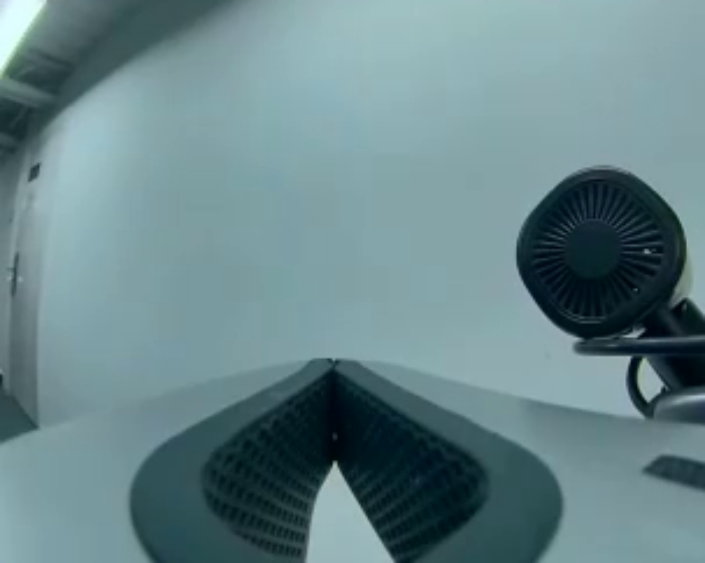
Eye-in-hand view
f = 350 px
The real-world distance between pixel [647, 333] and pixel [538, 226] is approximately 6.8 cm.
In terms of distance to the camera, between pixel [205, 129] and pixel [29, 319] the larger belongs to pixel [29, 319].
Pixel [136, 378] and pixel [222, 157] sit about 90.2 cm from each other.
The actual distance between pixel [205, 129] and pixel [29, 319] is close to 215.5 cm.
